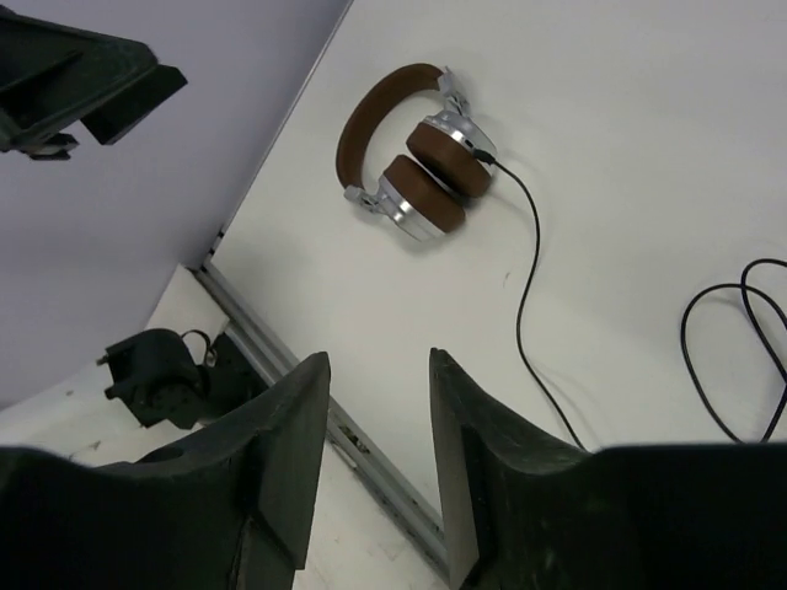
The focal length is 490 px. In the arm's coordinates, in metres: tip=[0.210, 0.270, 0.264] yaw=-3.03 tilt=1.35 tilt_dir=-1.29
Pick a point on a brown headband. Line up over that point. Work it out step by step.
Brown headband: at (413, 79)
Where the gripper would land: (607, 441)
Gap right in the image: about -0.116 m
Gap up in the image: about 0.371 m
Image right, in the arm's axes = (cos(yaw), sin(yaw)) = (cos(-3.03), sin(-3.03)) = (-0.994, -0.111)
Image up, in the arm's axes = (-sin(yaw), cos(yaw)) = (0.111, -0.994)
Move = gap right * image right + gap up * image up = -0.116 * (-0.994, -0.111) + 0.371 * (0.111, -0.994) = (0.156, -0.356) m
New position = tip + move = (0.210, 0.270) + (0.156, -0.356) = (0.366, -0.086) m
Length of the move = sqrt(0.156^2 + (-0.356)^2) = 0.389 m
Already lined up (within 0.02 m)? 0.389 >= 0.02, so no
